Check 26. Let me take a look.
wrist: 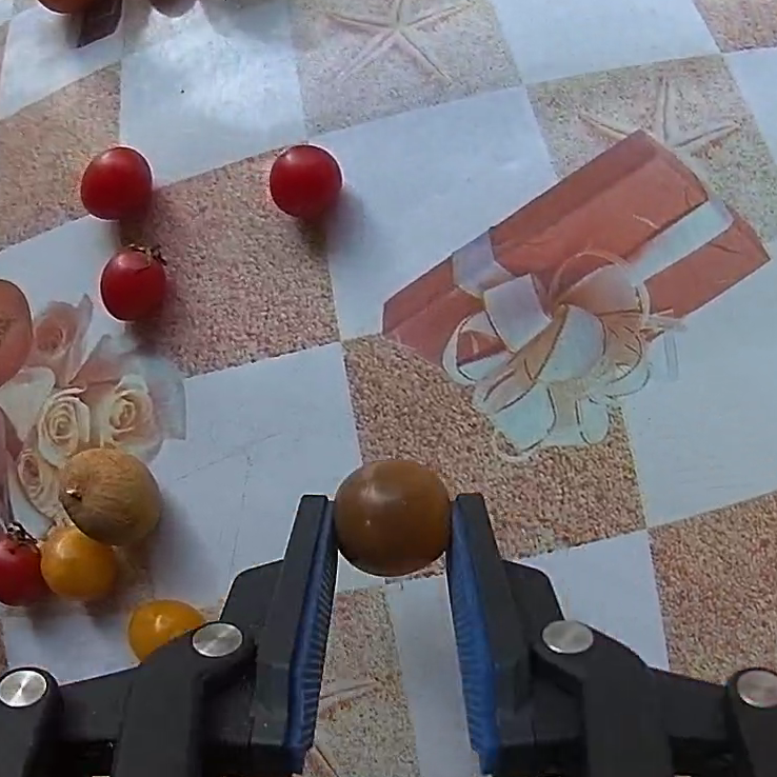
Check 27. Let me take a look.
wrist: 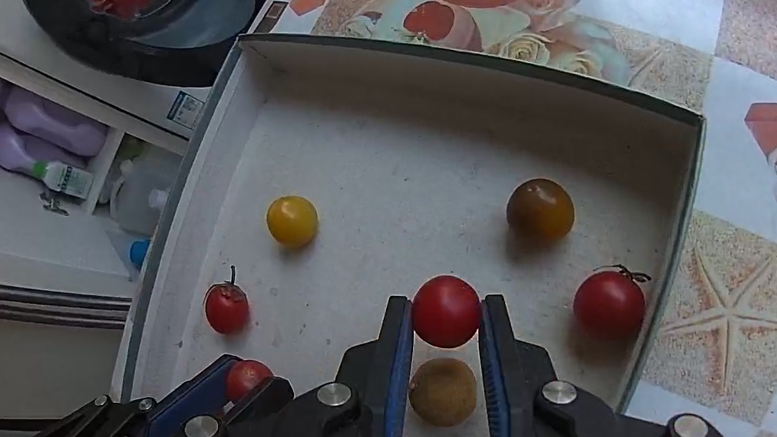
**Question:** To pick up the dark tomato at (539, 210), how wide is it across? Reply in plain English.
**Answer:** My estimate is 0.8 in.

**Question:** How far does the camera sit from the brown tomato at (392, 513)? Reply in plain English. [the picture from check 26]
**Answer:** Somewhere near 4.4 in.

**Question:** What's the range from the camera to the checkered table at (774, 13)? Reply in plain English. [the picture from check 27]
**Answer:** Approximately 5.4 in.

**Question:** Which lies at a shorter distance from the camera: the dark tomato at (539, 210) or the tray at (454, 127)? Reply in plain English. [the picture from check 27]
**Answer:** The dark tomato, it seems.

